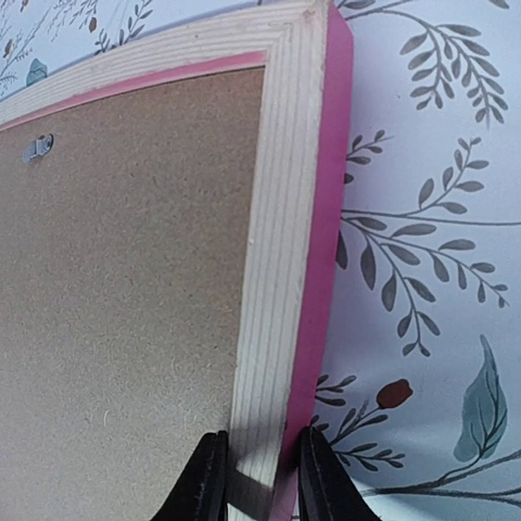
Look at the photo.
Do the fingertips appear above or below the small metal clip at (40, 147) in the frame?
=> Below
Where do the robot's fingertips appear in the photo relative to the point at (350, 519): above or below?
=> Above
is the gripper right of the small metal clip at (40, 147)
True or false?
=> True
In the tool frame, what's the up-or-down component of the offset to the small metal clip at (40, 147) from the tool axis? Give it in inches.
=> up by 2.8
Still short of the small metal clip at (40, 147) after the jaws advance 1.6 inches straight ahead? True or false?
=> True
